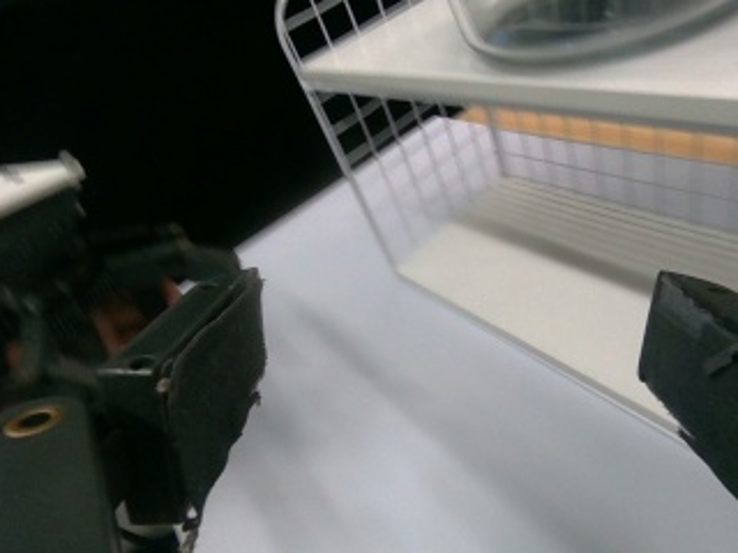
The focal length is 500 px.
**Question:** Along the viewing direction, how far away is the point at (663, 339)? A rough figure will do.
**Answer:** It's 3 in away.

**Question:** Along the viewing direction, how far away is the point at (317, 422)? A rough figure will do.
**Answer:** It's 15 in away.

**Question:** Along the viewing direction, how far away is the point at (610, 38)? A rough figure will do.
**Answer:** It's 7 in away.

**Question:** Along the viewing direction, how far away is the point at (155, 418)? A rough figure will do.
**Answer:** It's 3 in away.

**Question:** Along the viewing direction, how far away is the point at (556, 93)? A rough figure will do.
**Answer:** It's 7 in away.

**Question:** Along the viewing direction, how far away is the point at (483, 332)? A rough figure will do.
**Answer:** It's 15 in away.

